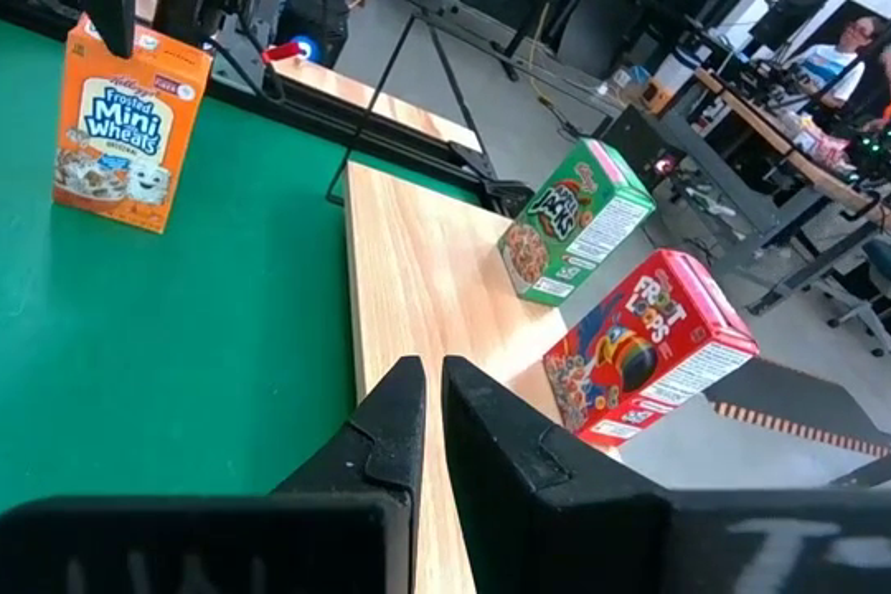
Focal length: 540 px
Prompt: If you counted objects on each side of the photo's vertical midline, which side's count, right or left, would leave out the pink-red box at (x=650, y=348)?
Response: left

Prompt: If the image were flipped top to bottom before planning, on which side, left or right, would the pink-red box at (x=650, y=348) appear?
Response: right

